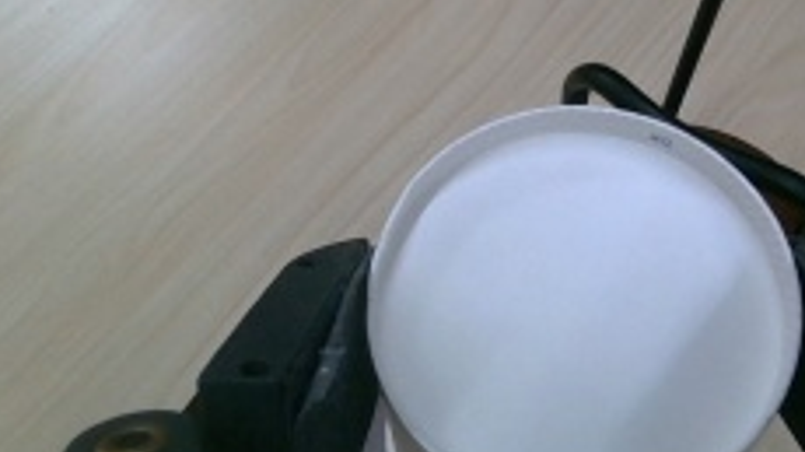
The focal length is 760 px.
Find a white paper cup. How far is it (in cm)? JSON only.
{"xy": [589, 313], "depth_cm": 8.8}
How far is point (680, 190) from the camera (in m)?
0.10
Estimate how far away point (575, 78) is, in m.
0.18
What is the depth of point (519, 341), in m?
0.09
